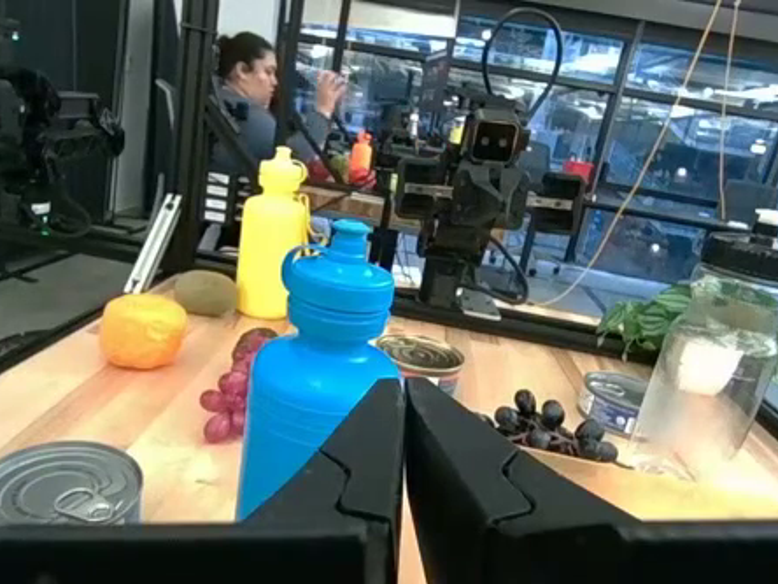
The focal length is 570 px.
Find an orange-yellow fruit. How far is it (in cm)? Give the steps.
Position in the image: (142, 327)
Edges: (100, 332), (183, 332)
Size in the image = 183 − 100 = 83 px
True size ≈ 6.9 cm
Depth = focal length × true size / size in the image = 570 × 6.9 / 83 = 47.4 cm
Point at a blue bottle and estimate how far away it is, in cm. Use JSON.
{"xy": [318, 369], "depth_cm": 22.9}
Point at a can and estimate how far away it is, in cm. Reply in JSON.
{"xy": [60, 483], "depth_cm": 30.9}
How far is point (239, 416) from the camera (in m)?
0.427
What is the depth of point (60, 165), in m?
0.821
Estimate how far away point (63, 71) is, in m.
3.253
